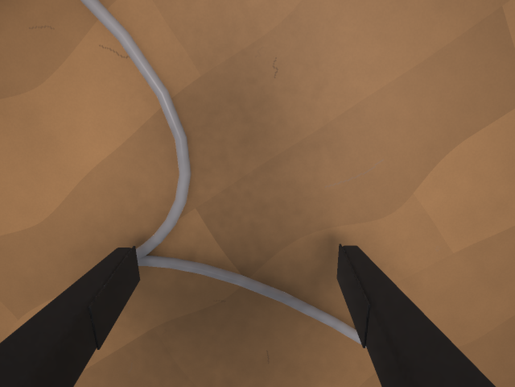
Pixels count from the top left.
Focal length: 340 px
> To have my jaws aim straight at the spot at (362, 180), which way in my camera view: up or down?
Up
> how far from the spot at (172, 381) are the gripper tips right now
Report lengths in millimetres.
95 millimeters
> Gripper needs to go left or right to reach the spot at (362, 180)?
Right
> Estimate the distance between the camera and the spot at (362, 180). Report lengths in millimetres.
151 millimeters
